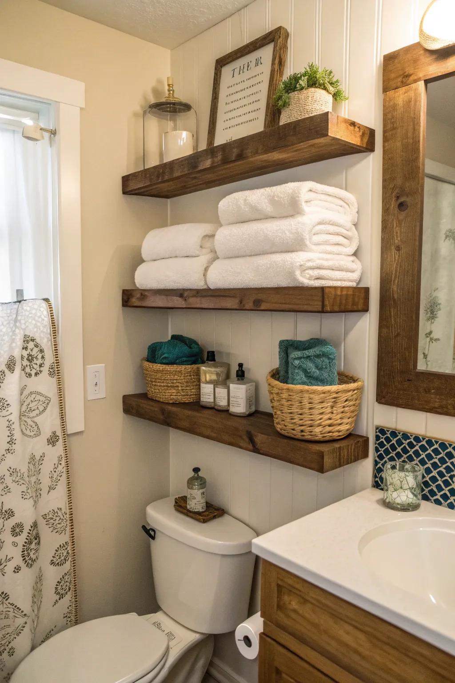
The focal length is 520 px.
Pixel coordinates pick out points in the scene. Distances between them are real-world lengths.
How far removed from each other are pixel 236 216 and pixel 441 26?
622mm

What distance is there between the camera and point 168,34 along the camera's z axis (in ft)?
5.93

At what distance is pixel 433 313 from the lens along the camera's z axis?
121 cm

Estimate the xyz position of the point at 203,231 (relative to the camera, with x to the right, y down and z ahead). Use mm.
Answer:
(-73, -330, 1552)

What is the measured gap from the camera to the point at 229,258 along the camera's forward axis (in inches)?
56.7

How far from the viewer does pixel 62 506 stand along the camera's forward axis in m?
1.65

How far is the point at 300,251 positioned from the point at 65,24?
1.12 meters

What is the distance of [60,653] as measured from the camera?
4.73 feet

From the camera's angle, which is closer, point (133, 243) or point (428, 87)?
point (428, 87)

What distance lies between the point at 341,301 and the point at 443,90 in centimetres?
53

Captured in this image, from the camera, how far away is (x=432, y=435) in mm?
1225

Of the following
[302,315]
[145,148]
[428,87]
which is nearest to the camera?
[428,87]

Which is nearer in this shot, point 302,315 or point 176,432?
point 302,315

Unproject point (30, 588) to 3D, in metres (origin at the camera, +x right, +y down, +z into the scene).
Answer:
(-0.59, 0.75, 1.56)

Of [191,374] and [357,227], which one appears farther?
[191,374]

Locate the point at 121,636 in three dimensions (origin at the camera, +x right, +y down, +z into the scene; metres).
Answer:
(-0.31, 0.85, 1.50)

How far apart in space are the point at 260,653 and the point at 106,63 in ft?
5.86

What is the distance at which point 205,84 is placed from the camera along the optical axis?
70.8 inches

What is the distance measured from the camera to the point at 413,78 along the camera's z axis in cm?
120

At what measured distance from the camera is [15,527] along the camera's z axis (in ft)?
5.03

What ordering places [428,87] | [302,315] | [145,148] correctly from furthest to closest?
[145,148], [302,315], [428,87]

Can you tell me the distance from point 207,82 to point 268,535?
1492 mm

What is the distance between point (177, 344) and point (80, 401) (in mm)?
378
